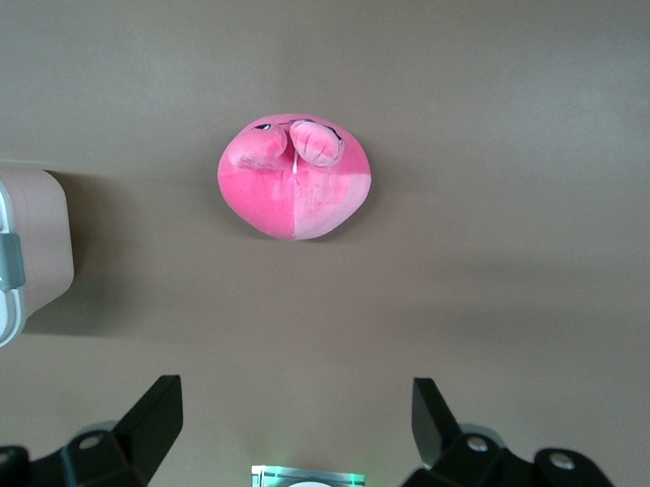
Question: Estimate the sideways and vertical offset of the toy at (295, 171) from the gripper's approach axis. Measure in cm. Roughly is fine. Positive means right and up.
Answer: -2, 11

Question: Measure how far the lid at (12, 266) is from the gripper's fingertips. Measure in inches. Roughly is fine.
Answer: 17

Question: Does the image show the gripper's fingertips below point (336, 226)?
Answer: yes

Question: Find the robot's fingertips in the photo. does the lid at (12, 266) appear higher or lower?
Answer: higher

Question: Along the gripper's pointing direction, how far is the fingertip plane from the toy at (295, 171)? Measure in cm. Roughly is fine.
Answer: 26

